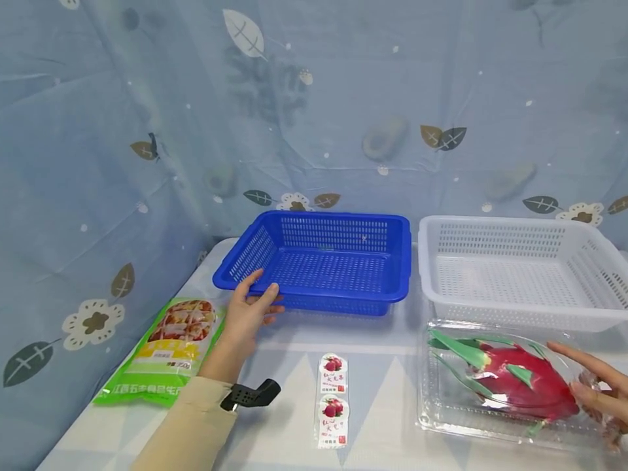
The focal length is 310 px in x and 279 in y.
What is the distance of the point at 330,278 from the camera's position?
2.208ft

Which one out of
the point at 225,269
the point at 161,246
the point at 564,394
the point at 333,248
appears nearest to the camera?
the point at 564,394

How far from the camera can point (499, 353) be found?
1.298 ft

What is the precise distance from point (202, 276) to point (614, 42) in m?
0.88

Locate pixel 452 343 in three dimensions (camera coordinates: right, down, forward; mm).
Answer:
(197, 169, 417)

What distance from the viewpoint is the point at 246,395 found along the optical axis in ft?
1.35

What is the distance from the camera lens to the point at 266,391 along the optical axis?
0.42 meters

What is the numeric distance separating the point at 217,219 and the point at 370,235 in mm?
398

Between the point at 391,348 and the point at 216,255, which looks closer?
the point at 391,348

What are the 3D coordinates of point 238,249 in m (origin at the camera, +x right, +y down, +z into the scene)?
(-0.148, 0.031, 0.638)

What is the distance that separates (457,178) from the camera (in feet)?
1.99

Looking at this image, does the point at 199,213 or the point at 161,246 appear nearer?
the point at 161,246

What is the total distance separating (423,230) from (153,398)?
0.56 metres

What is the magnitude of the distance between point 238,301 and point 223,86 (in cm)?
43.1

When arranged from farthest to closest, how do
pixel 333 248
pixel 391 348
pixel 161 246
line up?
pixel 333 248
pixel 161 246
pixel 391 348

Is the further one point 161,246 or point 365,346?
point 161,246

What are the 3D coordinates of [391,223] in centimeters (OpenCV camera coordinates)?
(17.4, -3.0, 67.8)

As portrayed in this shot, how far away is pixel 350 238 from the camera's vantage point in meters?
0.73

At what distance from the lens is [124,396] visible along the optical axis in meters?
0.51

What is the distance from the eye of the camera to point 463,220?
0.65m

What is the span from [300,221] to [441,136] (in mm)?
370

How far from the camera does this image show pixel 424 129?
0.55 metres

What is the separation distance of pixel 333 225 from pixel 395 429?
453 millimetres
